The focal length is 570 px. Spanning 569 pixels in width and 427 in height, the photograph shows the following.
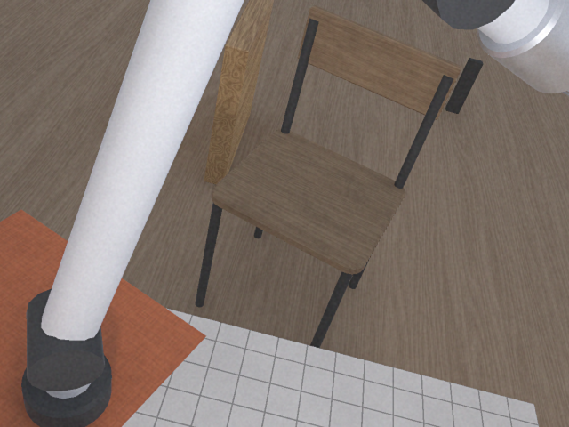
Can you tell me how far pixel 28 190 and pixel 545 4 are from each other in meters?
1.91

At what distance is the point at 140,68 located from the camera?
0.32 meters

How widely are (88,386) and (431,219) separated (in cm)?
197.6

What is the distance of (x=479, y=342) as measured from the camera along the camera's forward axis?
1.90 metres

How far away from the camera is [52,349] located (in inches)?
17.41

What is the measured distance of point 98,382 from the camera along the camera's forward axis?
524mm

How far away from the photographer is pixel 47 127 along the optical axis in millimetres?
2225

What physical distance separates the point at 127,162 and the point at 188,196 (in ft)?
5.85

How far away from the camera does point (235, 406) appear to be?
576 mm

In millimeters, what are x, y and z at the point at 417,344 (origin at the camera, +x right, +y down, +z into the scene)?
(428, 423, 1834)

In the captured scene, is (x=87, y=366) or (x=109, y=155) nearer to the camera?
(x=109, y=155)

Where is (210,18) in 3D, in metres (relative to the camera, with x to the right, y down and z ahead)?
(-0.039, -0.103, 0.297)

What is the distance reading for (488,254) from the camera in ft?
7.36

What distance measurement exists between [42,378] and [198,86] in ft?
0.94

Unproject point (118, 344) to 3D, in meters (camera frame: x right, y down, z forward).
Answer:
(-0.175, 0.139, 0.597)

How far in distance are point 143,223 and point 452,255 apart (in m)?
1.95

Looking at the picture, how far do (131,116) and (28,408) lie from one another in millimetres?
321

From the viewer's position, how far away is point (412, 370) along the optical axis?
69.12 inches

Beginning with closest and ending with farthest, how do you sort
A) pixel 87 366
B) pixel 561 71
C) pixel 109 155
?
pixel 109 155, pixel 561 71, pixel 87 366

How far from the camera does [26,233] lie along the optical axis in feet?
2.22

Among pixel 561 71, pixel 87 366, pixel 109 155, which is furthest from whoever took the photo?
pixel 87 366
